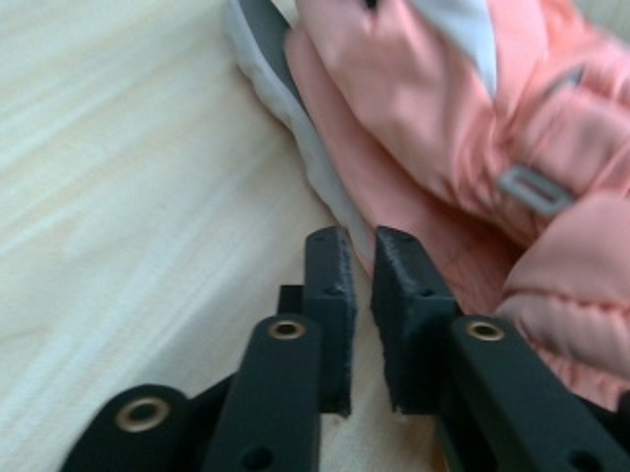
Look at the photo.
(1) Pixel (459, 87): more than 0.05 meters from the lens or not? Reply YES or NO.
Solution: YES.
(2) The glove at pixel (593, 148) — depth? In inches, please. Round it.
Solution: ~3 inches.
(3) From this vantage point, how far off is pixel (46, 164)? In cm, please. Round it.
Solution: ~15 centimeters.
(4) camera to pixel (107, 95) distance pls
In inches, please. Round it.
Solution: ~7 inches.
